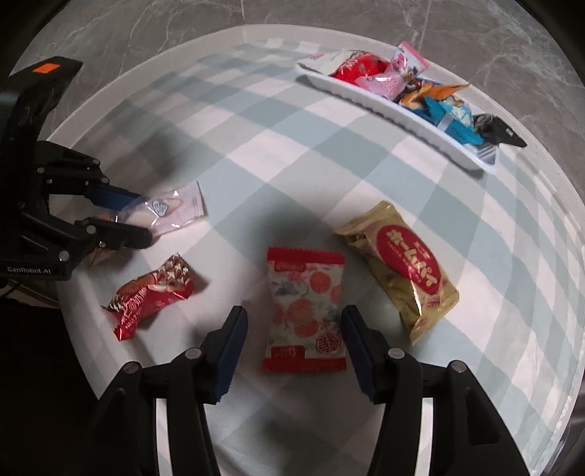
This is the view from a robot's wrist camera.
Distance of the red oval label at (x=406, y=263) from the lens? (Unit: centimetres)
11.2 cm
Distance of pixel (x=181, y=199) from the lens? (Unit: centimetres)
15.8 cm
Distance of the red starred packet at (x=153, y=293) from the lens? (Unit: centimetres)
10.9 cm
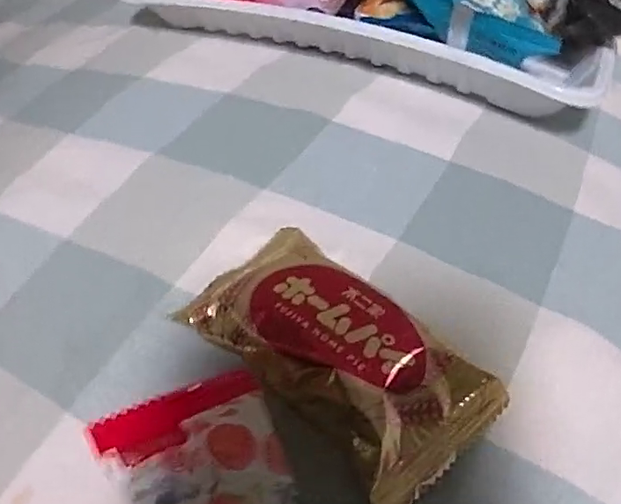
Distance of the gold packet at (x=342, y=372) from the lens? (Unit: centimetres)
11.8 cm
Distance of pixel (x=466, y=340) from the lens? (Unit: centimetres)
15.5 cm
Distance of pixel (x=506, y=254) from the lens? (Unit: centimetres)
17.8 cm
